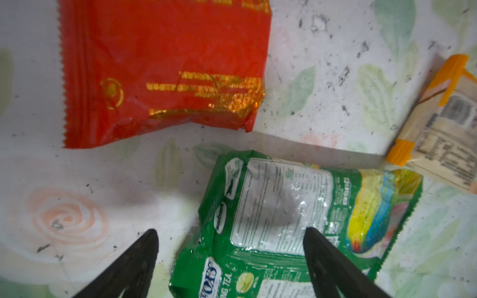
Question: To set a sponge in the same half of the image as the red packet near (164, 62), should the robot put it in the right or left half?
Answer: left

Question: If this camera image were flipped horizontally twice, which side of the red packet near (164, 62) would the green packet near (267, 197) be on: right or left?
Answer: right

